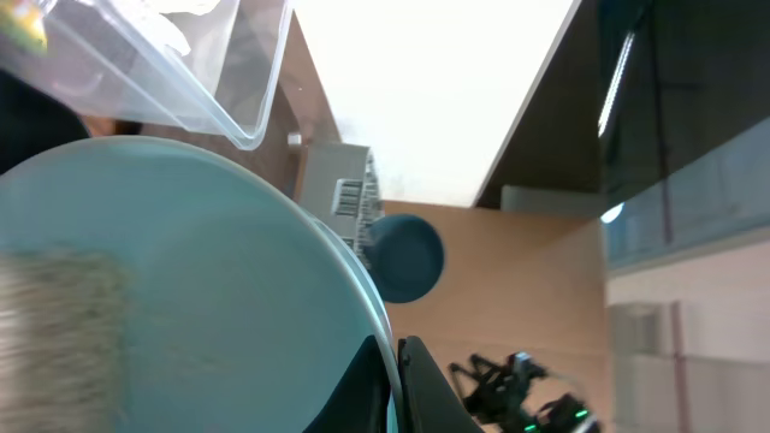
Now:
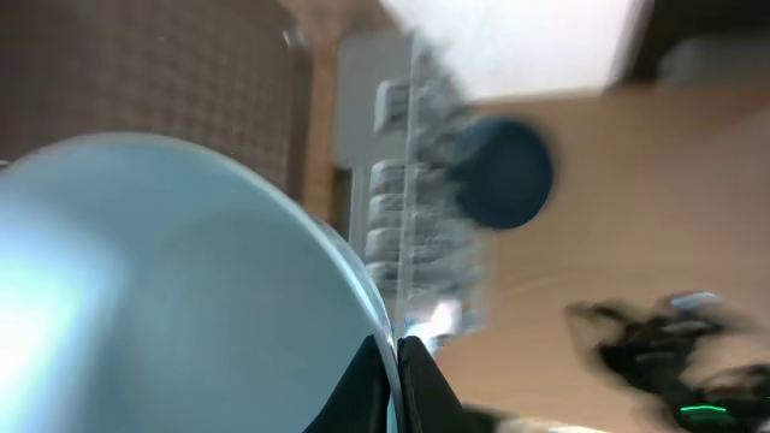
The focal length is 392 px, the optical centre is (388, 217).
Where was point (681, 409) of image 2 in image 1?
[525, 429]
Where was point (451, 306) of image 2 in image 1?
hidden
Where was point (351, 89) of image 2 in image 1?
[316, 179]
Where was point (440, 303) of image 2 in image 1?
hidden
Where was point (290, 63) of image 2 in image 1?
[287, 154]
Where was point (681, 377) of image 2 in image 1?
[523, 404]
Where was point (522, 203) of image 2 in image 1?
[417, 283]
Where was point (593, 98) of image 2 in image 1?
[461, 212]
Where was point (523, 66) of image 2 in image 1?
[418, 181]
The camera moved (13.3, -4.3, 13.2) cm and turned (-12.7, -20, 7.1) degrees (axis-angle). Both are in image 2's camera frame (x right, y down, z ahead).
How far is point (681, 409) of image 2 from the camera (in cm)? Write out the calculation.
Match in image 1: (525, 429)
Lens distortion: small
With the camera's turn undone = (525, 429) rotated by (12.7, 20, -7.1) degrees = (710, 330)
Disparity in y = 330 - 409 = -79 px
Pixels from centre = 330 - 217 = 113 px
Depth = (focal length × move down - pixels from centre × move ahead) / disparity = (392 × (-4.3) - 113 × 13.2) / (-79) = (-1685.6 - 1491.6) / (-79) = -3177.2 / (-79) = 40.2 cm
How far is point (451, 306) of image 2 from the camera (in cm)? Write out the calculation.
Match in image 1: hidden, so can't triangulate
Depth ≈ 61.2 cm
